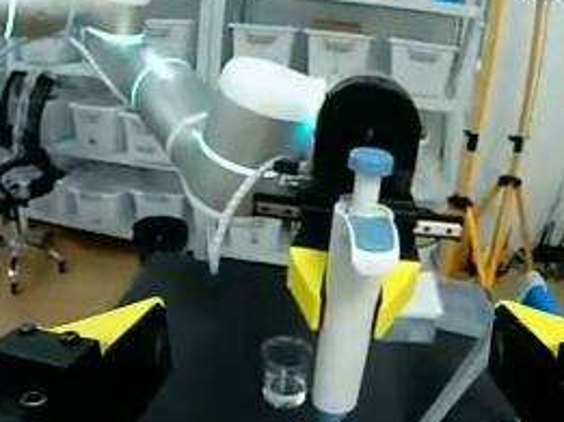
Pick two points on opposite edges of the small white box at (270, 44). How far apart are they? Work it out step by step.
Actual size: about 25.2 cm
Opposite edges: (235, 41), (293, 46)
Size in pixels = sqrt((293 - 235)^2 + (46 - 41)^2) = 58 px
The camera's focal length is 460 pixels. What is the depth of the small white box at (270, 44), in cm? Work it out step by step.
Distance = focal length * actual size / size in pixels = 460 * 25.2 / 58 = 199.9 cm
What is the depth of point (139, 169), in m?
2.361
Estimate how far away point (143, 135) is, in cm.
195.8
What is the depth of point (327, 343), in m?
0.208
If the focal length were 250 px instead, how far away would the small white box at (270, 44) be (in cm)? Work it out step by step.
Distance = focal length * actual size / size in pixels = 250 * 25.2 / 58 = 108.6 cm
